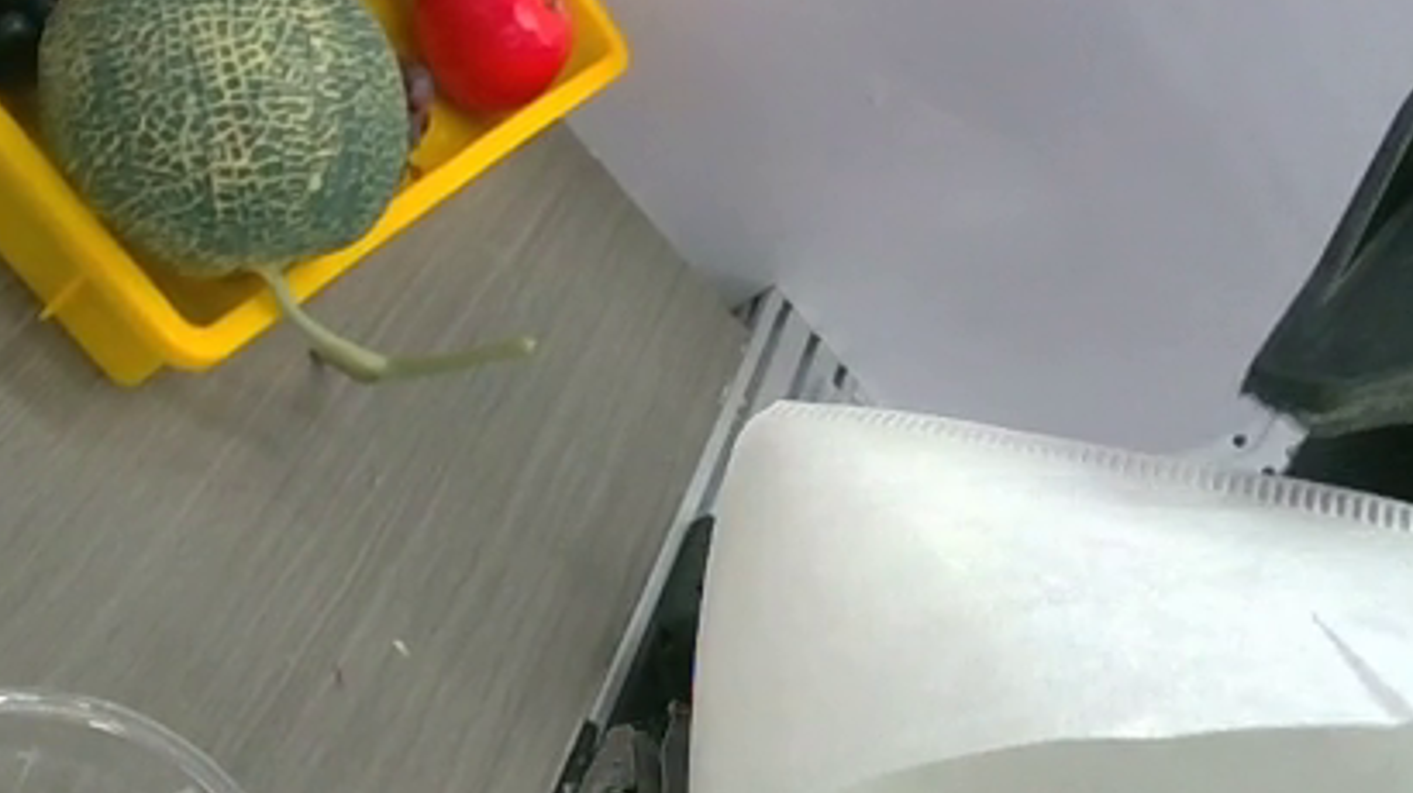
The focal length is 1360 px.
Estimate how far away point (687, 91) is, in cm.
79.6
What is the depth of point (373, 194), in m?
0.473
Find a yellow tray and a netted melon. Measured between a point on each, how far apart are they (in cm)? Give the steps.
Yellow tray: pixel (139, 318), depth ≈ 46.0 cm
Netted melon: pixel (222, 84), depth ≈ 41.9 cm
Difference across the image ≈ 7.8 cm
Depth difference = 46.0 - 41.9 = 4.1 cm
Straight-line distance = √(difference across the image² + depth difference²) = √(7.8² + 4.1²) = 8.8 cm
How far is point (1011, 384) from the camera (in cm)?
88.3
